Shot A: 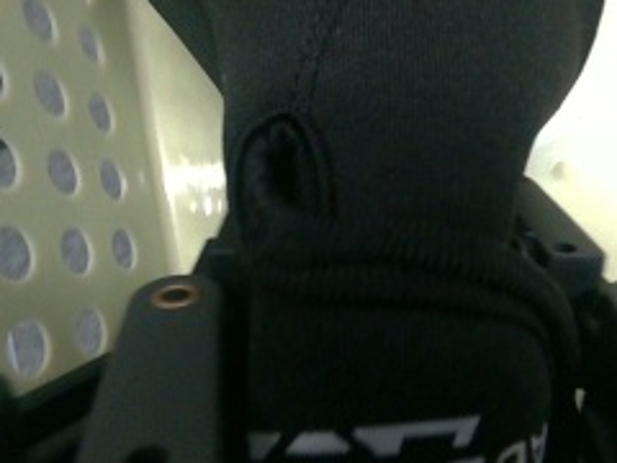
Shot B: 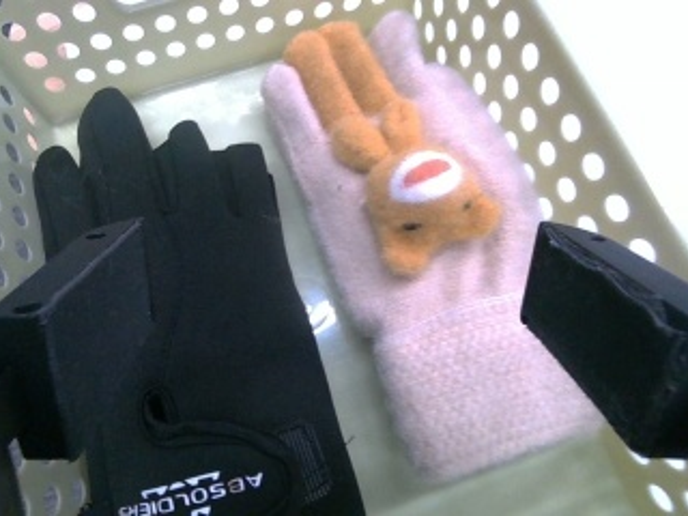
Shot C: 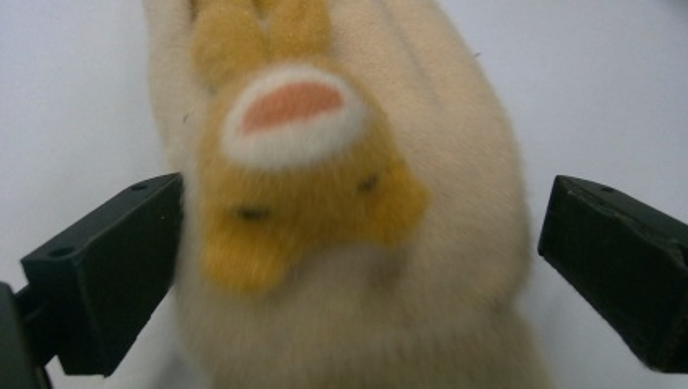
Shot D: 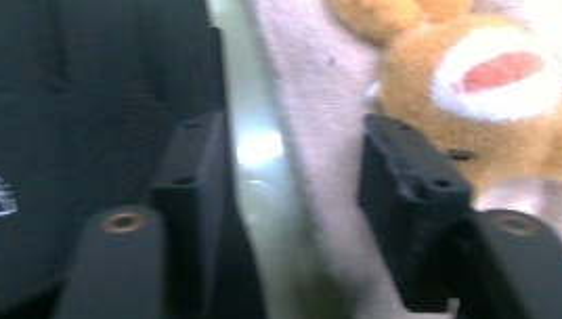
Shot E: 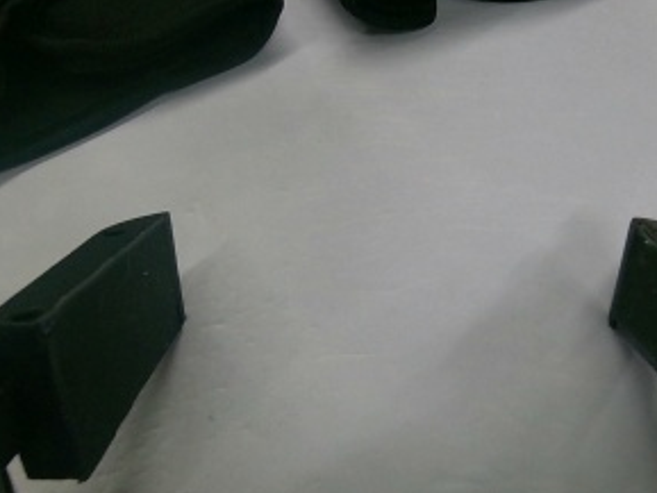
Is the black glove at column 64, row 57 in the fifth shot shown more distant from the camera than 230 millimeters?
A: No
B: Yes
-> A
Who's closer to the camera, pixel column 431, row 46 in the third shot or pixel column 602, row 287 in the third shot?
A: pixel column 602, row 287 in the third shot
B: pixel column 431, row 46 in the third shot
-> A
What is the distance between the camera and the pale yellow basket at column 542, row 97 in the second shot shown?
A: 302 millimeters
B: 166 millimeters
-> B
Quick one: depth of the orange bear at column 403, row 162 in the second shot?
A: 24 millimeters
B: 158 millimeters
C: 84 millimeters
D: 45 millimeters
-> B
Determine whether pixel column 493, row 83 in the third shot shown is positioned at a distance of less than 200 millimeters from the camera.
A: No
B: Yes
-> B
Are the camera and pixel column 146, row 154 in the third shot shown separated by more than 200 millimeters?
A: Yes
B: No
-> B
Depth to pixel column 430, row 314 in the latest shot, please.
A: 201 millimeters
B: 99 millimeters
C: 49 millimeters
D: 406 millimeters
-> B
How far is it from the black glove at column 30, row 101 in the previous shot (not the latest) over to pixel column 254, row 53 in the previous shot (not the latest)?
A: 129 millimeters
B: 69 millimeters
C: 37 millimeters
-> B
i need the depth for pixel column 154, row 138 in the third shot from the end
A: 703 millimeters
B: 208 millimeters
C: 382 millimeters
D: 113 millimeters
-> D
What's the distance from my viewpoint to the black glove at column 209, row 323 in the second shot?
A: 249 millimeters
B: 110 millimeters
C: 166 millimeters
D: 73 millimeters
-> C
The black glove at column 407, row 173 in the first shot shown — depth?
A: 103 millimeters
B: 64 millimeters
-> B
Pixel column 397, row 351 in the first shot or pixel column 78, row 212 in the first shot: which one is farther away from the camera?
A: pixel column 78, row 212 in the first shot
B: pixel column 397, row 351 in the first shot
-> A
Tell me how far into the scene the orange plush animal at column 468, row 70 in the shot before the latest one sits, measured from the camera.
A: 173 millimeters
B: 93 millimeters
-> B
